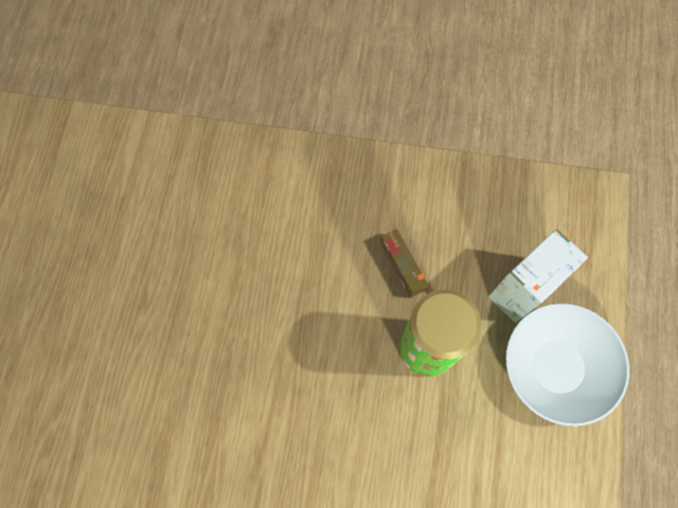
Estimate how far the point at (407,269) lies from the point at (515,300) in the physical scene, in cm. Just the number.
10.3
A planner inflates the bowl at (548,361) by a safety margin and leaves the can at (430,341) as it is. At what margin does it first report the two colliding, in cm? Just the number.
4.2
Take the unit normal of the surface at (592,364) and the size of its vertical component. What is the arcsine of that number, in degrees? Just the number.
53
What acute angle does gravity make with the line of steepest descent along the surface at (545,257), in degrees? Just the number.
90
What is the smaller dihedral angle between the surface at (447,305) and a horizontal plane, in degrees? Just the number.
0
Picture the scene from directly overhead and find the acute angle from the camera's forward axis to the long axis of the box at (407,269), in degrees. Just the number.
22
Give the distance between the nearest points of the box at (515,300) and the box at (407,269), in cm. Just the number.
6.0
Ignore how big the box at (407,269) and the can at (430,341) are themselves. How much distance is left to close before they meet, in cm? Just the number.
2.5
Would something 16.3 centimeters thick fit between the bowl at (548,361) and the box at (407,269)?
no
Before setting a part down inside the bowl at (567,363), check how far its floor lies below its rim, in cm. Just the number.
2.6
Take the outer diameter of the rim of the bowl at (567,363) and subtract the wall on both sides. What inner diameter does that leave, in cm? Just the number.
10.5
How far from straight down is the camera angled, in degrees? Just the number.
17
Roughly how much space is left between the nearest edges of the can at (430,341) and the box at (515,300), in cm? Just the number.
5.3
